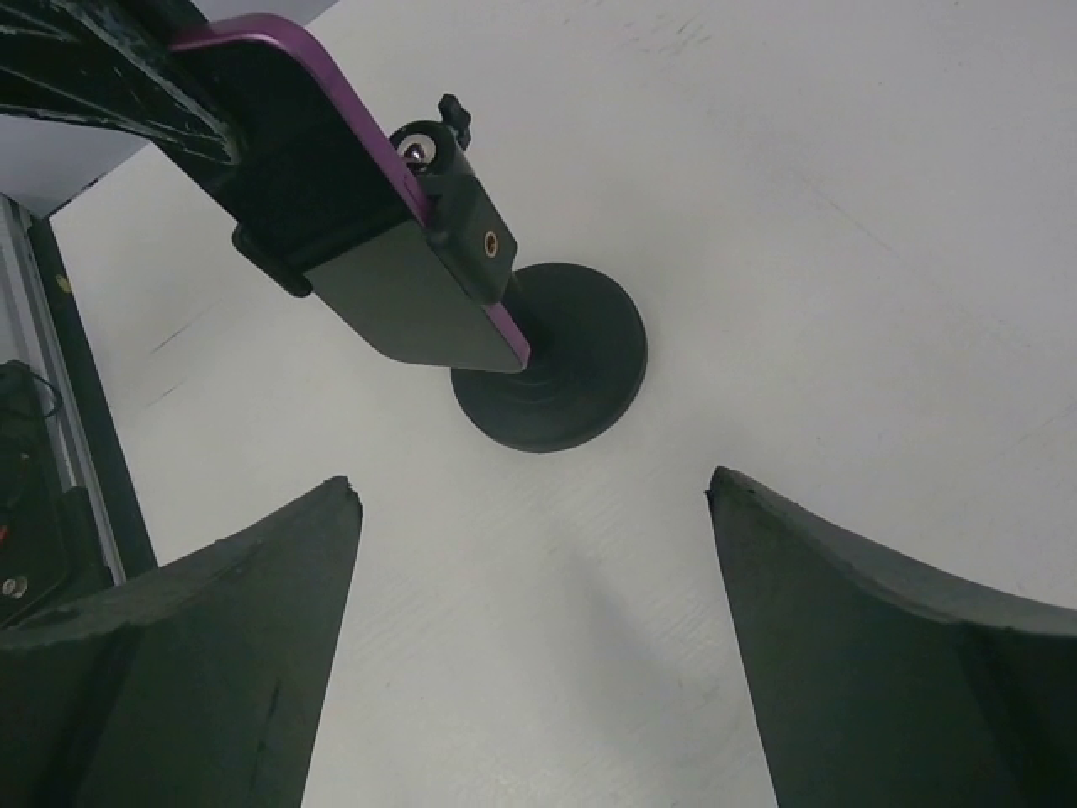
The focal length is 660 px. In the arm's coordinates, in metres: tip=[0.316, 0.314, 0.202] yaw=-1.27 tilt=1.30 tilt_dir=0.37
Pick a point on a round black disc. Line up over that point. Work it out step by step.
Round black disc: at (581, 379)
Spot straight below the gripper: (642, 599)
Error right in the image ≈ -0.023 m
Error up in the image ≈ 0.112 m
Image right, in the arm's axes = (cos(yaw), sin(yaw)) = (cos(-1.27), sin(-1.27)) = (0.296, -0.955)
Image up, in the arm's axes = (-sin(yaw), cos(yaw)) = (0.955, 0.296)
Move = error right × image right + error up × image up = -0.023 × (0.296, -0.955) + 0.112 × (0.955, 0.296) = (0.100, 0.055) m
Goal = tip + move = (0.316, 0.314) + (0.100, 0.055) = (0.416, 0.369) m
Distance to move = √(0.100² + 0.055²) = 0.114 m
Lined up to begin with (within 0.02 m)? 0.114 ≥ 0.02, so no
